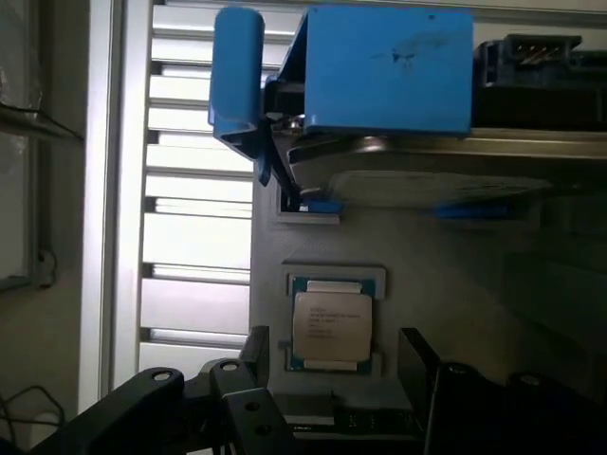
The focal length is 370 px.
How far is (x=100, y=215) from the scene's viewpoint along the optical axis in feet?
0.73

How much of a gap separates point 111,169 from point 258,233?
9.8cm

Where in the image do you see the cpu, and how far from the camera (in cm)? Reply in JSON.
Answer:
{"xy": [330, 324], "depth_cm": 20.1}

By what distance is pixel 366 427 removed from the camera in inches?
7.92

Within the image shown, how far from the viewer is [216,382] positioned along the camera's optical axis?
3.72 inches

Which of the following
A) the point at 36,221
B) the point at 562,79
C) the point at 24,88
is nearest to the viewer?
the point at 562,79

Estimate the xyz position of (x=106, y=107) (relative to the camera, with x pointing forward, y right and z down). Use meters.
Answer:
(0.218, -0.115, -0.073)

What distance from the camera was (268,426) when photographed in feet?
0.24

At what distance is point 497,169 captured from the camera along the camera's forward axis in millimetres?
81

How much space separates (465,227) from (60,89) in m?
1.17

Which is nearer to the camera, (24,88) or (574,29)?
(574,29)

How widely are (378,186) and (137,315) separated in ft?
0.58

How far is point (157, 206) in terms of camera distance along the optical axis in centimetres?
22.5

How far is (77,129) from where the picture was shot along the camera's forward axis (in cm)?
101.9

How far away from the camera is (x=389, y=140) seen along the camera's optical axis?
0.07m

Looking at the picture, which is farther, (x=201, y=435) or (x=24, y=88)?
(x=24, y=88)

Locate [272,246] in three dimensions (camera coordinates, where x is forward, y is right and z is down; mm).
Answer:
(214, -17, 9)

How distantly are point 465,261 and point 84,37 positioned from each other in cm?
118.3
